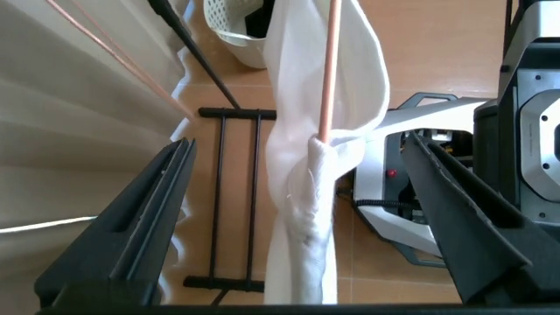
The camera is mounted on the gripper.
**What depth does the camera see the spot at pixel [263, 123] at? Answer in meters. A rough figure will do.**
roughly 1.32 meters

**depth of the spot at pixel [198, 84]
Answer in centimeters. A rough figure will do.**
roughly 138 centimeters

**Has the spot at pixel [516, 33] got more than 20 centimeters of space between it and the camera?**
yes

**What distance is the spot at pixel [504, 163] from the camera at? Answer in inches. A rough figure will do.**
roughly 16 inches

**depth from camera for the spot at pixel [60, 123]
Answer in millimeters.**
roughly 666 millimeters

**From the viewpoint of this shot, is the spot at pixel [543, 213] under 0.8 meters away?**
yes

